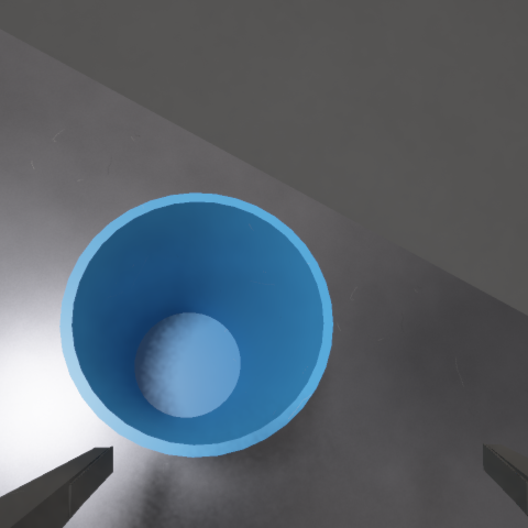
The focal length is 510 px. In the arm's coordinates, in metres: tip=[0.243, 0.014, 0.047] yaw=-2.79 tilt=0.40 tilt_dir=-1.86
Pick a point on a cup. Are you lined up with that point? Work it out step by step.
Cup: pixel (196, 325)
Going straight down, the gripper lands at: (249, 453)
Error right in the picture ≈ -0.028 m
Error up in the picture ≈ 0.058 m
Picture right, in the arm's axes = (cos(yaw), sin(yaw)) = (cos(-2.79), sin(-2.79)) = (-0.939, -0.344)
Picture up, in the arm's axes = (-sin(yaw), cos(yaw)) = (0.344, -0.939)
Move = error right × picture right + error up × picture up = -0.028 × (-0.939, -0.344) + 0.058 × (0.344, -0.939) = (0.046, -0.045) m
Goal = tip + move = (0.243, 0.014) + (0.046, -0.045) = (0.289, -0.031) m
Distance to move = √(0.046² + (-0.045)²) = 0.064 m
Lined up (within 0.02 m)? 0.064 ≥ 0.02, so no
